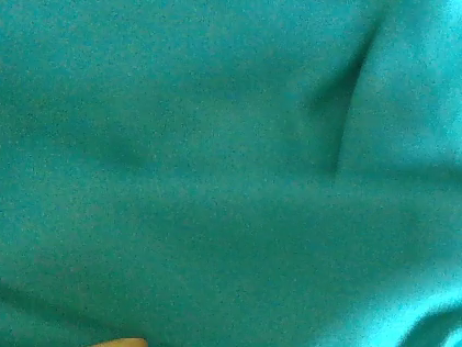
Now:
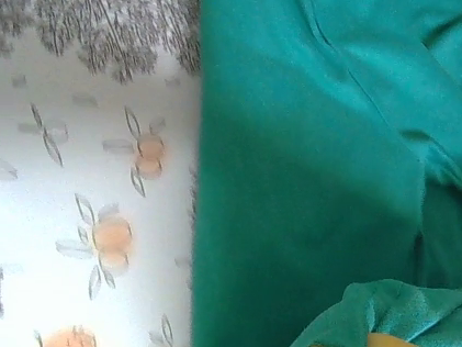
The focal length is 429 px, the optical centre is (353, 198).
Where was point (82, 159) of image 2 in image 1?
out of view
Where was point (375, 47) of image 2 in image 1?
out of view
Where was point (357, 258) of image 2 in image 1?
out of view
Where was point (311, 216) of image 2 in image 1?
out of view
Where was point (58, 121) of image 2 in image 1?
out of view
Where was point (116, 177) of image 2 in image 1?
out of view
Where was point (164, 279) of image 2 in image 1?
out of view
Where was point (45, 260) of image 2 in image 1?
out of view
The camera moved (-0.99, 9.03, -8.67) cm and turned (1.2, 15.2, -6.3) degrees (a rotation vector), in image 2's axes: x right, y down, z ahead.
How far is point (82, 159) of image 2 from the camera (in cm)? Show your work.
Same point in image 1: out of view, so can't triangulate
Depth by eye ~ 15.7 cm
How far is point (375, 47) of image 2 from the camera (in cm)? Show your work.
Same point in image 1: out of view, so can't triangulate
Depth by eye ~ 21.8 cm
